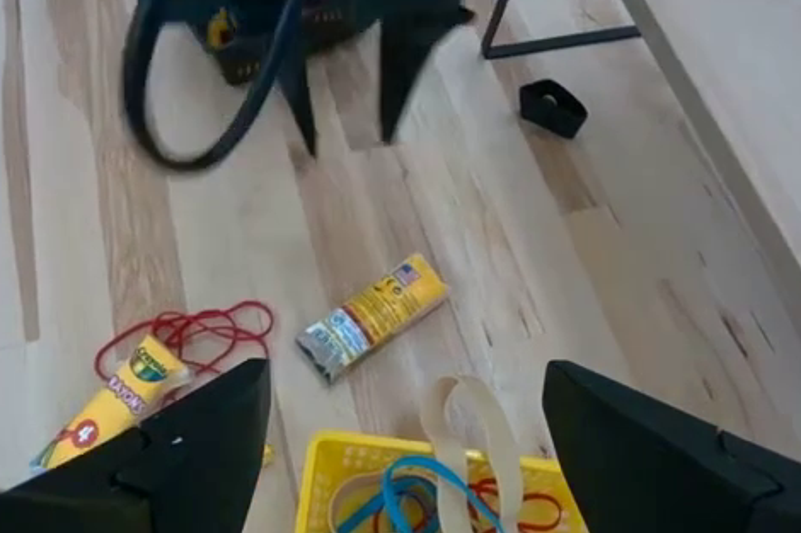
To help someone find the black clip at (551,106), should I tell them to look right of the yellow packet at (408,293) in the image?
Yes.
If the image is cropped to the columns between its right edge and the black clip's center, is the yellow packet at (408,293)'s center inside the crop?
No.
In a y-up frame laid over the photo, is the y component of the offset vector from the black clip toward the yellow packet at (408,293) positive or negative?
Negative.
